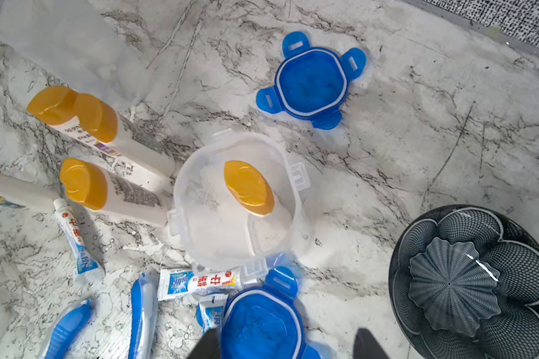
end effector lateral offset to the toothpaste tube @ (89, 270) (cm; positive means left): 21.4
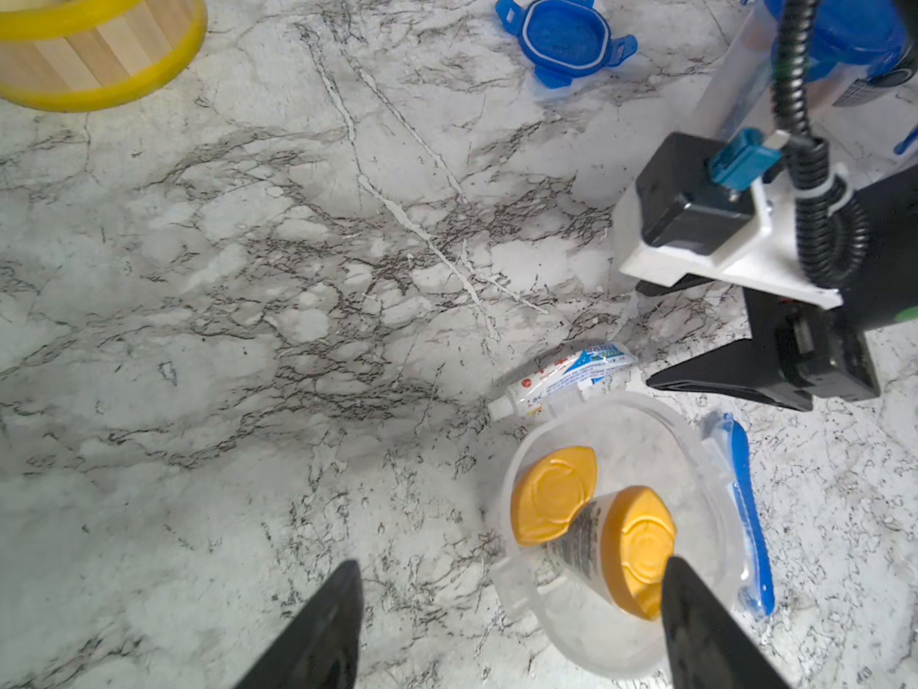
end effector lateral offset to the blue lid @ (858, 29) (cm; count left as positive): -18.6
